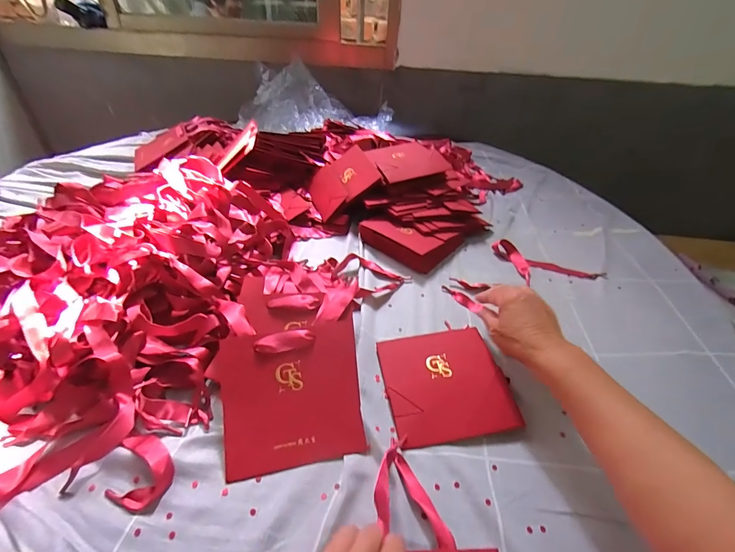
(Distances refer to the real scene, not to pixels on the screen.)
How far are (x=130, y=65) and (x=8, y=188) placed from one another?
869 mm

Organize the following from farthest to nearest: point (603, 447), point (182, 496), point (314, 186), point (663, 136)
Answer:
point (663, 136)
point (314, 186)
point (182, 496)
point (603, 447)

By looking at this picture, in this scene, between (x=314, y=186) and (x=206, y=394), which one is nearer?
(x=206, y=394)

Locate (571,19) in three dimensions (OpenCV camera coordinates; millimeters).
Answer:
(682, -857, 1203)

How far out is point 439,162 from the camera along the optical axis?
729 mm

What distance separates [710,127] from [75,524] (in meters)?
1.599

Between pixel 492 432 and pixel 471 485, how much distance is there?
62mm

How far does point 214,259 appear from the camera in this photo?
50.2cm

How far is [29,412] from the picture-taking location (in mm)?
392

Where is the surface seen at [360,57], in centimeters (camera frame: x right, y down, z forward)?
(-3.3, -99.1, 163.1)

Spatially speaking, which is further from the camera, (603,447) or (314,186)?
(314,186)

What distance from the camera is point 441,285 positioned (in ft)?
1.924

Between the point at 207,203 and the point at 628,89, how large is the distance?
135.3cm

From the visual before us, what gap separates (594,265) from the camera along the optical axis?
25.84 inches

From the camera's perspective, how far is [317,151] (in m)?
0.802

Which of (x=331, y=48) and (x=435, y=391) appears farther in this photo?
(x=331, y=48)

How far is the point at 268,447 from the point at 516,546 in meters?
0.244

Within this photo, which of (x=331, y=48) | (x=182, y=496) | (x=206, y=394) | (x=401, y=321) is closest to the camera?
(x=182, y=496)

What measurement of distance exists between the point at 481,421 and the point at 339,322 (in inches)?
7.64

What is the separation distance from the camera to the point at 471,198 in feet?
2.771

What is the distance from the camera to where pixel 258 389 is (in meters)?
0.376

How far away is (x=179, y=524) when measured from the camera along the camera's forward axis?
0.316 meters

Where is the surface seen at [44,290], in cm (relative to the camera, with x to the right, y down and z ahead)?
(-38.9, 1.8, 43.3)
